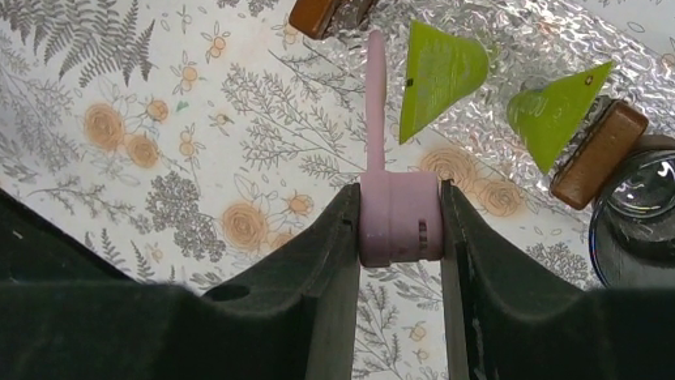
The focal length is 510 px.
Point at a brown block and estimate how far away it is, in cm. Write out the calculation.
Pixel: (620, 127)
Edge pixels: (564, 202), (634, 110)
Size in pixels = √((634 − 564)² + (202 − 110)²) = 116 px
Physical size ≈ 5.8 cm
Depth = focal length × physical size ÷ size in pixels = 510 × 5.8 ÷ 116 = 25.5 cm
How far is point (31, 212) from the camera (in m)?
0.465
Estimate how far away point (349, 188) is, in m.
0.140
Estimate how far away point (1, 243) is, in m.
0.480
